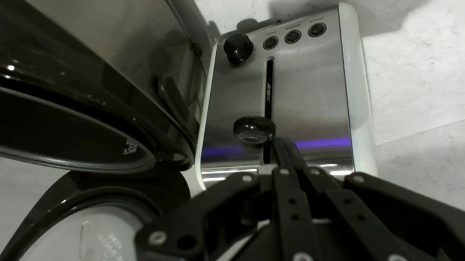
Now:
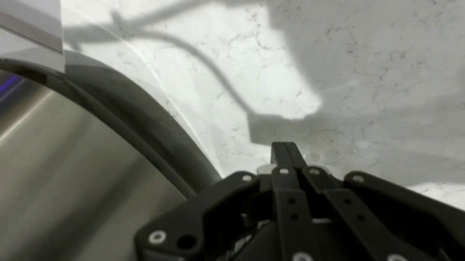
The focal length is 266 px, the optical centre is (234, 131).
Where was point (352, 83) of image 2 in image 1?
out of view
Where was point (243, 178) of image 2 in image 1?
on the gripper
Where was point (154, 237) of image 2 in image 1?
on the gripper
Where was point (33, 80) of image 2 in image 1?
out of view
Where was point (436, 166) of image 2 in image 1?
out of view
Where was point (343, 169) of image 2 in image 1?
out of view
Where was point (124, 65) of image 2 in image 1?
out of view
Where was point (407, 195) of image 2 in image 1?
on the gripper
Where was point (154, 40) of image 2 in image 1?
out of view
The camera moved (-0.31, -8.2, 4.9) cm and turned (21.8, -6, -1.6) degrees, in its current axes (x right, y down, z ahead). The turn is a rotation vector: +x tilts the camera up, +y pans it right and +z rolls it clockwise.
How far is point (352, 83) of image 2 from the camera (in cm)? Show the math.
Same point in image 1: out of view, so can't triangulate
Depth ≈ 16.0 cm
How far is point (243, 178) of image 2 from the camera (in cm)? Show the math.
Same point in image 1: it moves with the camera, so can't triangulate
Depth ≈ 11.8 cm
